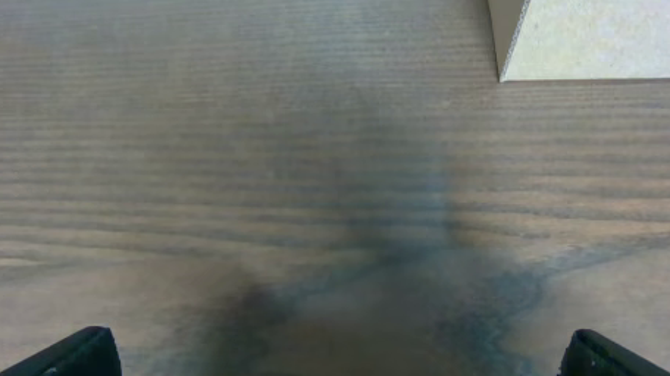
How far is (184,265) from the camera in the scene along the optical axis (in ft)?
0.620

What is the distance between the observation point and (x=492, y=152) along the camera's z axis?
0.653 ft

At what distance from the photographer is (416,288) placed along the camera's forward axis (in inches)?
6.96

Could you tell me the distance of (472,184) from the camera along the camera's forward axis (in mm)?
193

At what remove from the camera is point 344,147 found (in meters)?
0.206

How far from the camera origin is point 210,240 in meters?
0.193

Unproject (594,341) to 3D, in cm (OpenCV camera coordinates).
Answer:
(4.8, 2.8, 8.7)

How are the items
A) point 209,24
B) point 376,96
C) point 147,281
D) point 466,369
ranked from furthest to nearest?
point 209,24
point 376,96
point 147,281
point 466,369

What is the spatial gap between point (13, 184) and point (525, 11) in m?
0.228

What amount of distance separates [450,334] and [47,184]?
0.182 meters

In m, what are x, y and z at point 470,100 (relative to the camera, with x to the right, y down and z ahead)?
(0.060, -0.039, 0.211)

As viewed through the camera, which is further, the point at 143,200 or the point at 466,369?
the point at 143,200

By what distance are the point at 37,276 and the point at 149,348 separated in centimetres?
5.9

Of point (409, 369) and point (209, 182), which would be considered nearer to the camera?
point (409, 369)

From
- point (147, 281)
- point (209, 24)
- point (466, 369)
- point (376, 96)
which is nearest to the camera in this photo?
point (466, 369)

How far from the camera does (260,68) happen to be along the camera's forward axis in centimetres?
23.0

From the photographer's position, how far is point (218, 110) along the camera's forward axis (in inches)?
8.70

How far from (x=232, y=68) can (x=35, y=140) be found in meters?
0.098

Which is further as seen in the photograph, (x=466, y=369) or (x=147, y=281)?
(x=147, y=281)

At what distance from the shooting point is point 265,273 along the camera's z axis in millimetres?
184

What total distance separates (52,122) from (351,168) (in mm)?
146

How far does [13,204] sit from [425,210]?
178mm

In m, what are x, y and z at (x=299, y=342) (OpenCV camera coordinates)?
(-0.013, 0.056, 0.172)
